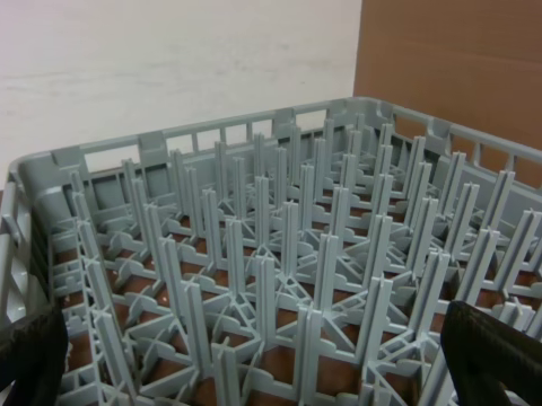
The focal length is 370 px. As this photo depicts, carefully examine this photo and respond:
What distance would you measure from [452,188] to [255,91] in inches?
14.21

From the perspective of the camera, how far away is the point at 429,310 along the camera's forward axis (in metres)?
0.270

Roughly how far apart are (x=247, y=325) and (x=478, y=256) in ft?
0.639

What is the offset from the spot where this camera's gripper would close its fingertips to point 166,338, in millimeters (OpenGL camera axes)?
(-77, -70, -184)

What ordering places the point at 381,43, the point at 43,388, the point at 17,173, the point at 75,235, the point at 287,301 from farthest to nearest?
1. the point at 381,43
2. the point at 75,235
3. the point at 17,173
4. the point at 287,301
5. the point at 43,388

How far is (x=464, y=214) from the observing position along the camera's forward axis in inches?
13.74

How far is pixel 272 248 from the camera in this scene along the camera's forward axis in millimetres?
383

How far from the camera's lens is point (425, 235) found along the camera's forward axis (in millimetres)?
333

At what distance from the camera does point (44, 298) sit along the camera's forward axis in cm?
28.9

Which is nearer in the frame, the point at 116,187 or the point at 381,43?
the point at 116,187

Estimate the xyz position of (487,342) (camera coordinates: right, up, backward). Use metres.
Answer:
(0.044, -0.028, -0.076)

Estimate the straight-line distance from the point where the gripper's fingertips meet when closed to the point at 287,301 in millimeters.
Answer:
226

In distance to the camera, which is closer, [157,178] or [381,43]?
[157,178]

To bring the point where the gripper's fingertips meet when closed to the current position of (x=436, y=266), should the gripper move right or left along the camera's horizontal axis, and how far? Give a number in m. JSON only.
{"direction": "right", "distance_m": 0.115}

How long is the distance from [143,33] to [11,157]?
10.17 inches

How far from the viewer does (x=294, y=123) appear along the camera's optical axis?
501 millimetres

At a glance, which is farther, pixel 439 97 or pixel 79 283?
pixel 439 97

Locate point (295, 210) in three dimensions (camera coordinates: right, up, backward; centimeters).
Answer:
(2.0, -0.6, -31.3)

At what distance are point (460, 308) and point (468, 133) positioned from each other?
39.7 centimetres

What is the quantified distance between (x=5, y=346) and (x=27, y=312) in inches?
8.54

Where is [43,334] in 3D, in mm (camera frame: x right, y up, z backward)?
(-49, -28, -77)

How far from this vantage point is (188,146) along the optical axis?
0.512 m

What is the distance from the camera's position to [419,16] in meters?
0.547

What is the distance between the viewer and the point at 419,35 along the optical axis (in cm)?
55.2

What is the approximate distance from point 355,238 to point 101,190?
11.88 inches

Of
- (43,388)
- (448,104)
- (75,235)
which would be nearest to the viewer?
(43,388)

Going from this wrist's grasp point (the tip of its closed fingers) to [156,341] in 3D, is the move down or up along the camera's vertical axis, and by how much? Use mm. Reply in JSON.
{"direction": "down", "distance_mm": 66}
